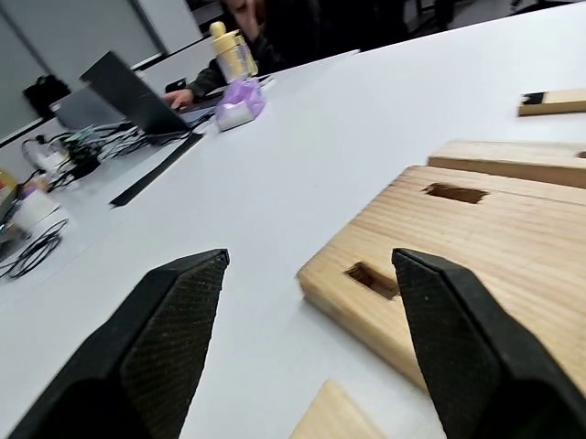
Camera distance of the spot at column 431, row 157, in millimetres? Leave out the unit.
=> 238
Between the spot at column 395, row 404 and the spot at column 43, row 324, which is further from where the shot was taken?
=> spot at column 43, row 324
Ranking the spot at column 504, row 279 and the spot at column 557, row 96 by distance from the camera, which comes out farther?
=> spot at column 557, row 96
